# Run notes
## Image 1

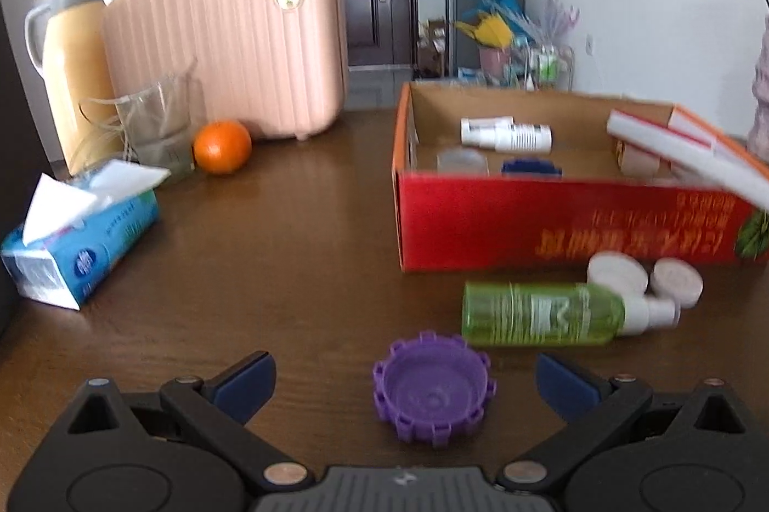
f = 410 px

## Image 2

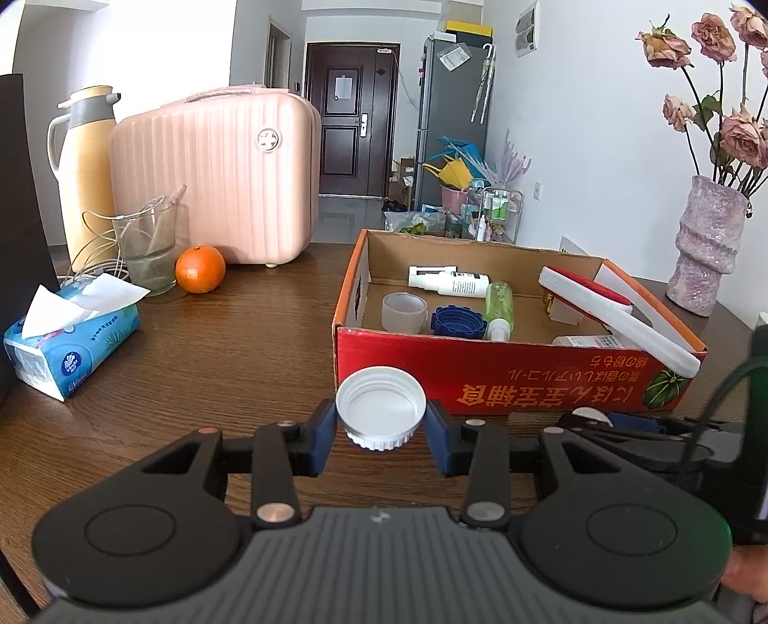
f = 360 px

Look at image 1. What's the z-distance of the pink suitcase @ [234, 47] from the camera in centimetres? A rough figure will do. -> The estimated depth of the pink suitcase @ [234, 47] from the camera is 39 cm.
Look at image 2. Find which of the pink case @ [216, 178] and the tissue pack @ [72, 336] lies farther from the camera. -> Checking the pink case @ [216, 178] against the tissue pack @ [72, 336], the farther from the camera turns out to be the pink case.
